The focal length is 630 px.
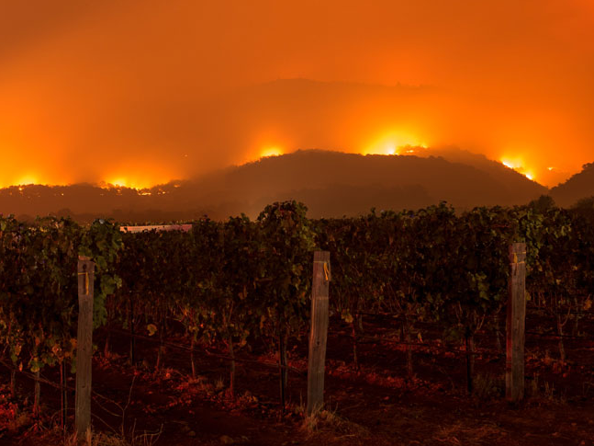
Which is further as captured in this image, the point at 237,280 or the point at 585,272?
the point at 585,272

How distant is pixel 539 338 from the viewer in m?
17.4

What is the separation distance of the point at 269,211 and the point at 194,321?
4.47 meters

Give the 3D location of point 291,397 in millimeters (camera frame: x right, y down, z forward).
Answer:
(-141, 3297, 12111)

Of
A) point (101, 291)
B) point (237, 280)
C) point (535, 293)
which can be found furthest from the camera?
point (535, 293)

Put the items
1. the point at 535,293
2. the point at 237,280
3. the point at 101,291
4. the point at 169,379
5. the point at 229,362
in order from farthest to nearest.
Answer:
the point at 535,293, the point at 229,362, the point at 169,379, the point at 237,280, the point at 101,291

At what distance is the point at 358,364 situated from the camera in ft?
49.0

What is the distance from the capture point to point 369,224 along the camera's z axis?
55.5 ft

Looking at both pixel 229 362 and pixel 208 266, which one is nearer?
pixel 208 266

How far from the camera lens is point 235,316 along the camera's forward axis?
11.5 metres

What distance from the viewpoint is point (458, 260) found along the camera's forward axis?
38.1 ft

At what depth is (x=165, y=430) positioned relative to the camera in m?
9.71

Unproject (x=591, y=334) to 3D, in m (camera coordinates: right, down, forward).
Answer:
(8.11, 3.08, 19.01)

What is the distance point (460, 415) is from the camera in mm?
10344

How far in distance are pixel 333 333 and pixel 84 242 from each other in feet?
39.6

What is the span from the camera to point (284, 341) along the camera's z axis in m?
10.8

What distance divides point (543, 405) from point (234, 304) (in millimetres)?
5169

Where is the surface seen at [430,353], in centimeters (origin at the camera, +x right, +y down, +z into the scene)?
(322, 322, 1631)

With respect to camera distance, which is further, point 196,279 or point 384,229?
point 384,229

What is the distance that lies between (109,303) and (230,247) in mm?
9720

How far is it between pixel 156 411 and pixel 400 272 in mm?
5673

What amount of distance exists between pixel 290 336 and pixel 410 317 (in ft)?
11.3

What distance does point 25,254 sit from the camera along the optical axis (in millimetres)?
9527
